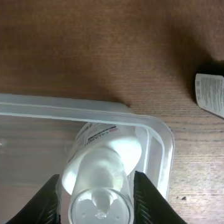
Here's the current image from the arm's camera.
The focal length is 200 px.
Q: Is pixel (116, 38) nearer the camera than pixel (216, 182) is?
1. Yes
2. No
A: 1
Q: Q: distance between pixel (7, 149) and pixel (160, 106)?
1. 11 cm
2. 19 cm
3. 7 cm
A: 2
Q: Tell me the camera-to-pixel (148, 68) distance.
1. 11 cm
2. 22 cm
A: 2
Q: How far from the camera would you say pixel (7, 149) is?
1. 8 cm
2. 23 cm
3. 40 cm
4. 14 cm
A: 2
